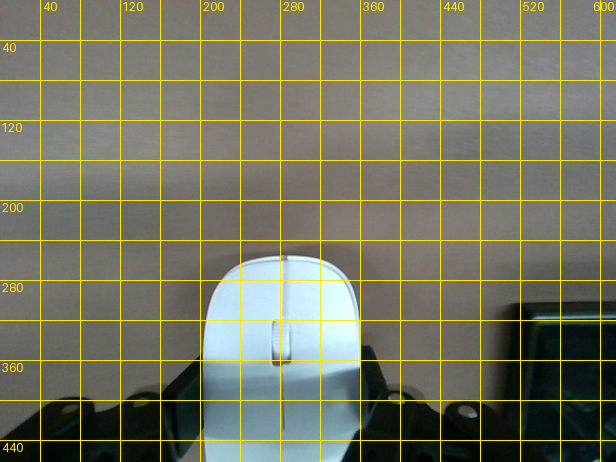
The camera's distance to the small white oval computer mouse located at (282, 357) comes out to 129 mm.
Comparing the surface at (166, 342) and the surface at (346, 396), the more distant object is the surface at (166, 342).
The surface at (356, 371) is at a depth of 131 mm.
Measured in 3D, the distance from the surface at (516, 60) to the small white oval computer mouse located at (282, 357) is 142 mm.
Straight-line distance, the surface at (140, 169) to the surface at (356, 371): 117 mm.
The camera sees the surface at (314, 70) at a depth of 145 mm.
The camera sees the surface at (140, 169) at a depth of 155 mm.
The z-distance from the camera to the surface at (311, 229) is 159 mm.
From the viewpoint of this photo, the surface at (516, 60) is 143 mm away.
